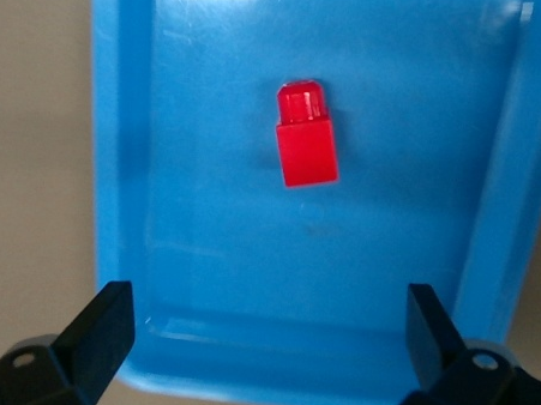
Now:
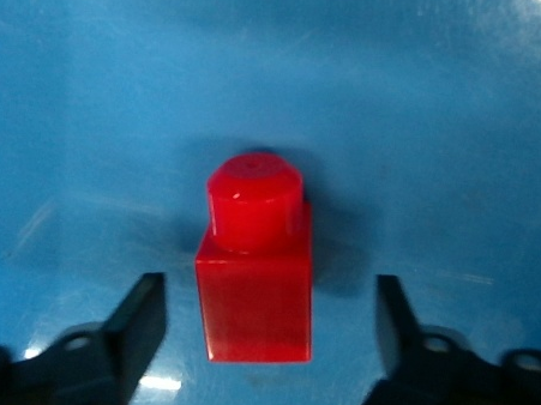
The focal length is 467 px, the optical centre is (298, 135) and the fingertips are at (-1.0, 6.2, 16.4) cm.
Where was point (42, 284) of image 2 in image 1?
[188, 179]
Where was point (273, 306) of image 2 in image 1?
[314, 148]
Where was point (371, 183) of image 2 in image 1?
[359, 93]
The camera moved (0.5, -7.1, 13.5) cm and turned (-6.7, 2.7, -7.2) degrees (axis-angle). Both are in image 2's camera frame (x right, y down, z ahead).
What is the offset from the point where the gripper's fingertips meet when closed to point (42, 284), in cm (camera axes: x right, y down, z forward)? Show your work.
Match in image 1: (188, 179)
Lens distortion: small
With the camera's turn undone = (188, 179) rotated by (6.7, -2.7, 7.2) degrees = (164, 109)
Disparity in y = 109 − 284 = -175 px
Pixels from centre = 109 − 135 = -26 px
Depth = (focal length × move down − pixels from centre × move ahead) ÷ disparity = (467 × (-7.1) − (-26) × 13.5) ÷ (-175) = (-3315.7 − (-351)) ÷ (-175) = -2964.7 ÷ (-175) = 16.9 cm
Right of the camera = (x − centre x) × depth ÷ focal length = (42 − 298) × 16.9 ÷ 467 = -9.3 cm
Down from the camera = (y − centre y) × depth ÷ focal length = (284 − 135) × 16.9 ÷ 467 = 5.4 cm
Offset = (right, down, depth) − fingertips = (-9.3, 5.4, 16.9) − (-1.0, 6.2, 16.4) = (-8.3, -0.8, 0.5) cm
Would closing now pinch that exact spot? no
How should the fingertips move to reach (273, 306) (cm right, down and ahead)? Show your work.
Match in image 1: (314, 148)
Lens distortion: small
With the camera's turn undone = (314, 148) rotated by (6.7, -2.7, 7.2) degrees = (294, 94)
Disparity in y = 94 − 306 = -212 px
Pixels from centre = 94 − 135 = -41 px
Depth = (focal length × move down − pixels from centre × move ahead) ÷ disparity = (467 × (-7.1) − (-41) × 13.5) ÷ (-212) = (-3315.7 − (-553.5)) ÷ (-212) = -2762.2 ÷ (-212) = 13.0 cm
Right of the camera = (x − centre x) × depth ÷ focal length = (273 − 298) × 13.0 ÷ 467 = -0.7 cm
Down from the camera = (y − centre y) × depth ÷ focal length = (306 − 135) × 13.0 ÷ 467 = 4.8 cm
Offset = (right, down, depth) − fingertips = (-0.7, 4.8, 13.0) − (-1.0, 6.2, 16.4) = (0.3, -1.4, -3.4) cm
Would closing now pinch that exact spot? maybe
